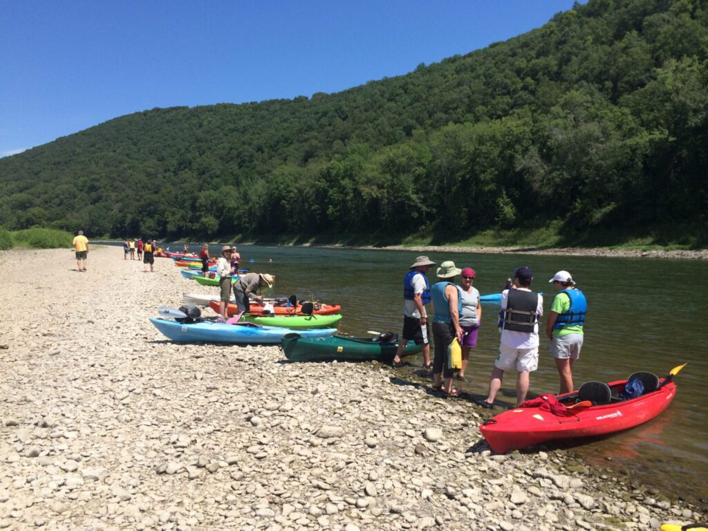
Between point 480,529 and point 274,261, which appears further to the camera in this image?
point 274,261

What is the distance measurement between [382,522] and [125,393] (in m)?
4.81

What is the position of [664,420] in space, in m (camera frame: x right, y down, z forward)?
(4.47, 2.23, 7.01)

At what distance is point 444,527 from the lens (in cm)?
438

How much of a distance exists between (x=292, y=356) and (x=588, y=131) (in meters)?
48.2

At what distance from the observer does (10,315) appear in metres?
13.7

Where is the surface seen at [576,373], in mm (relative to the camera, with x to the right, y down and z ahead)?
(4221, 2042, 9250)

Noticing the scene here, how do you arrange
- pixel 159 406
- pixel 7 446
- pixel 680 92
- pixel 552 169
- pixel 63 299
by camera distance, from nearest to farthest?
1. pixel 7 446
2. pixel 159 406
3. pixel 63 299
4. pixel 680 92
5. pixel 552 169

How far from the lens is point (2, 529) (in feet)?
13.4

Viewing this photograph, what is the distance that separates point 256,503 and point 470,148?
213ft

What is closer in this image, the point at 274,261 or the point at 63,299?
the point at 63,299

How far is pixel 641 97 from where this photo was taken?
176 ft

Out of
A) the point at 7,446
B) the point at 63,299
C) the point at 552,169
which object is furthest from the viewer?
the point at 552,169

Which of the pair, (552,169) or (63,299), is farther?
(552,169)

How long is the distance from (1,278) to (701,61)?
229 feet

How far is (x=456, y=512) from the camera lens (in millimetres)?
4594

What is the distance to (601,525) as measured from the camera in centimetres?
454

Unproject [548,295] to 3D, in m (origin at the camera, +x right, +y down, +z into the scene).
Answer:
(7.67, 1.18, 19.19)

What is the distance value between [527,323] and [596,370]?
404 cm

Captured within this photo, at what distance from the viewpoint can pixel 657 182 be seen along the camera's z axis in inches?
1763

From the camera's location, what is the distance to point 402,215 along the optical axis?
236ft

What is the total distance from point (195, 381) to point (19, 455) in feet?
10.2

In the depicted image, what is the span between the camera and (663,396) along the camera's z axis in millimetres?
7168
